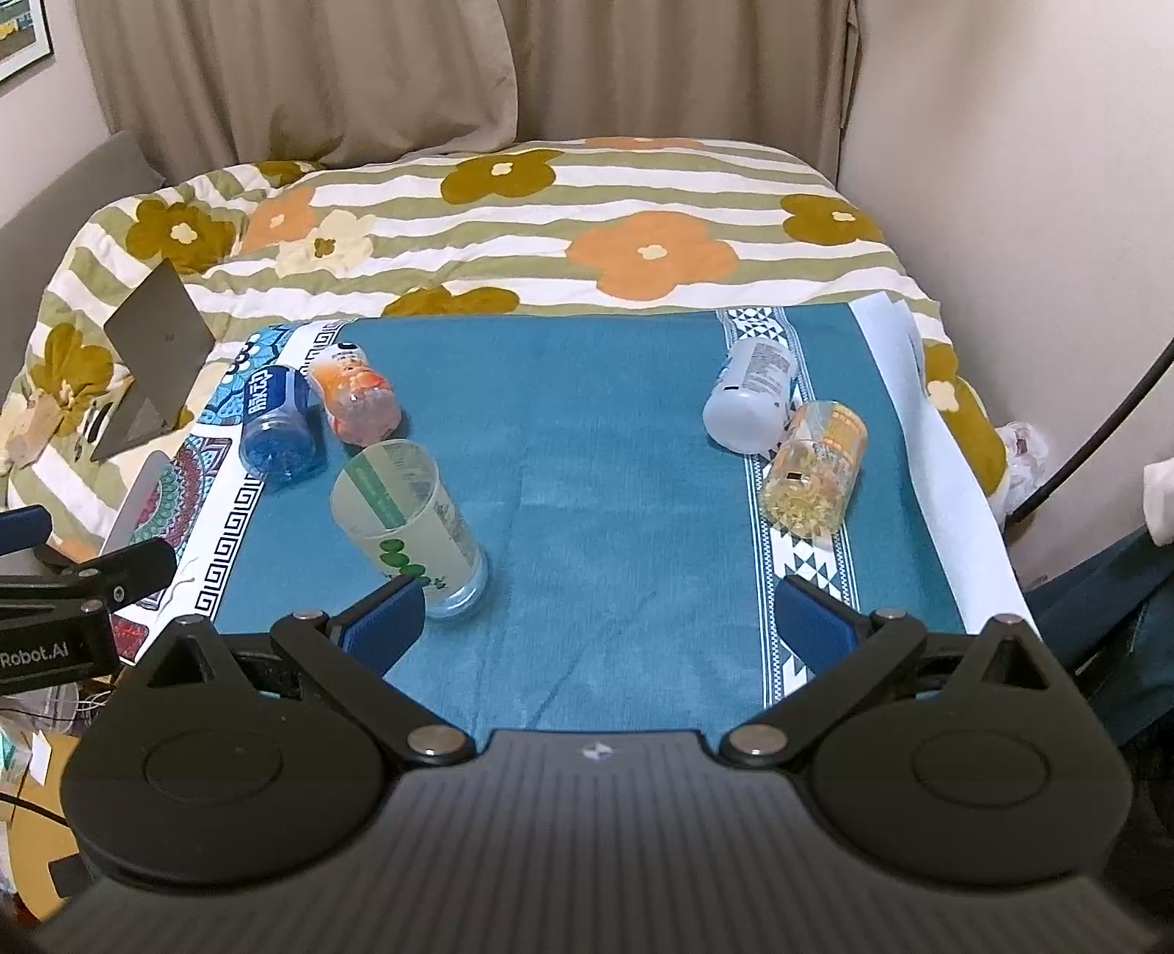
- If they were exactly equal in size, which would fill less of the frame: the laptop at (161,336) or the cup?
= the laptop
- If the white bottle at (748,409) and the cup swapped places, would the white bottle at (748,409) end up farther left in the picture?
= yes
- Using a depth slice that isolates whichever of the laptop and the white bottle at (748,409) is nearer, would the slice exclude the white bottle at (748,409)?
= no
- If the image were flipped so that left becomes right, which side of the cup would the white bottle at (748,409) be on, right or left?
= left
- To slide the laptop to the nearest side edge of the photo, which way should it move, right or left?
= left
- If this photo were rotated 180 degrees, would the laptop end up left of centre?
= no
